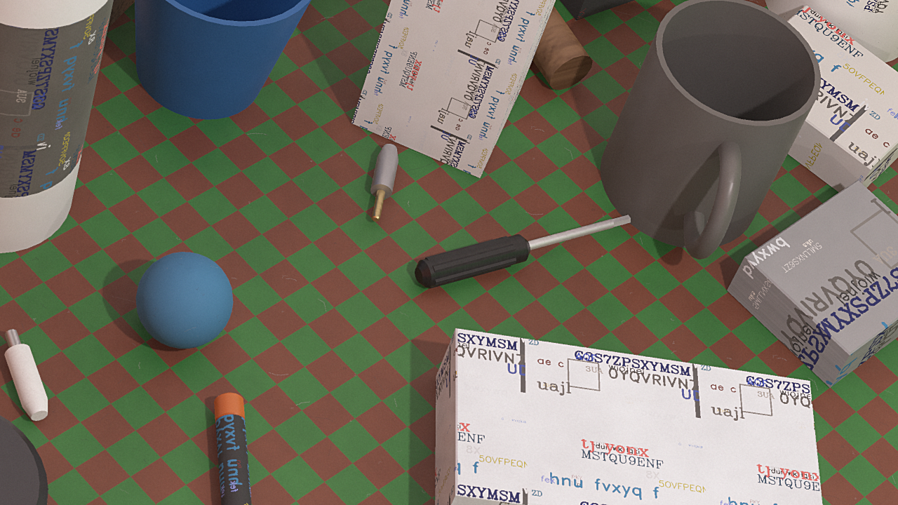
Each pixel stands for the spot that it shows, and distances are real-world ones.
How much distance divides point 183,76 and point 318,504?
223 millimetres

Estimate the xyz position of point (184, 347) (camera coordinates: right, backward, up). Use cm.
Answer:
(-11.6, -116.3, -4.2)

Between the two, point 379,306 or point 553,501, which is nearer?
point 553,501

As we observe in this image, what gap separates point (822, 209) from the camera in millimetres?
1286

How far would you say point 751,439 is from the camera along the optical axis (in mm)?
1173

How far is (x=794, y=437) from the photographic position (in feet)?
3.870

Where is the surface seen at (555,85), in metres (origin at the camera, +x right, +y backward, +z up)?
(0.053, -1.325, 0.084)

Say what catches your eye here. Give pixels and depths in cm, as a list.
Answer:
- plug (26, 376): 113.5 cm
- box (828, 283): 125.6 cm

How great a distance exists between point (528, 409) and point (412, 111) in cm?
18.3

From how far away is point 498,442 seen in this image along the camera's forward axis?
3.736 ft

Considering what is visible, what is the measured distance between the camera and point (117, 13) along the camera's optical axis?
4.216ft

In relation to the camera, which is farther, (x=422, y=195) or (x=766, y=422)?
(x=422, y=195)

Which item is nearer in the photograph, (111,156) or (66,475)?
(66,475)

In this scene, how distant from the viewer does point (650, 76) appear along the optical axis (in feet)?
4.065

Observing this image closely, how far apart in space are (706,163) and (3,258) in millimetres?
328

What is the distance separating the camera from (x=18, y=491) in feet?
3.514

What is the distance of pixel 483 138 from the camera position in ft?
4.140

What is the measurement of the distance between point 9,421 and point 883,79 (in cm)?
50.6
